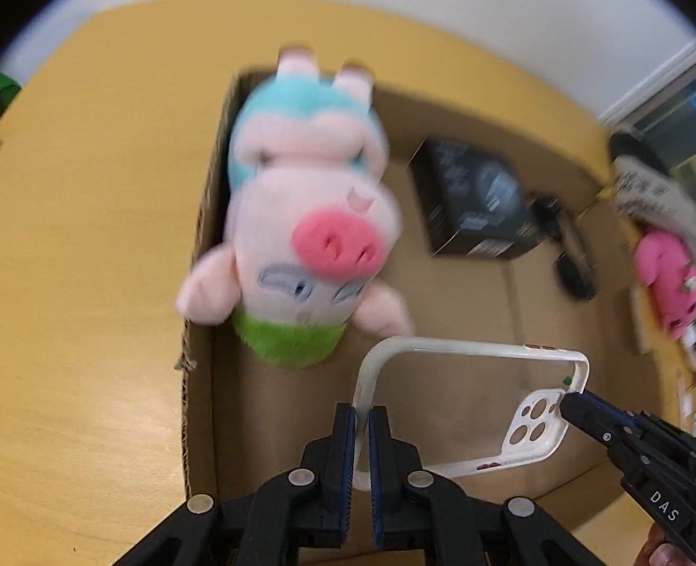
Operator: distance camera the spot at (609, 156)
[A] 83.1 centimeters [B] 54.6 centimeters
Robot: [B] 54.6 centimeters
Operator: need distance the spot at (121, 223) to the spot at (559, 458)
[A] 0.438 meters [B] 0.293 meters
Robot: [A] 0.438 meters
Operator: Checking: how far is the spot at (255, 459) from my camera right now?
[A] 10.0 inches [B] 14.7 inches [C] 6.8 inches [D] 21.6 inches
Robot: [C] 6.8 inches
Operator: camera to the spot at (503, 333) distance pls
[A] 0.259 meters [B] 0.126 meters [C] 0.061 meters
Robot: [A] 0.259 meters
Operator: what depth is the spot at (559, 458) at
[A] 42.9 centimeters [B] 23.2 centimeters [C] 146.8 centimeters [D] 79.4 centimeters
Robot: [B] 23.2 centimeters
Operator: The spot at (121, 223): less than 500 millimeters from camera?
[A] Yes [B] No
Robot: [A] Yes
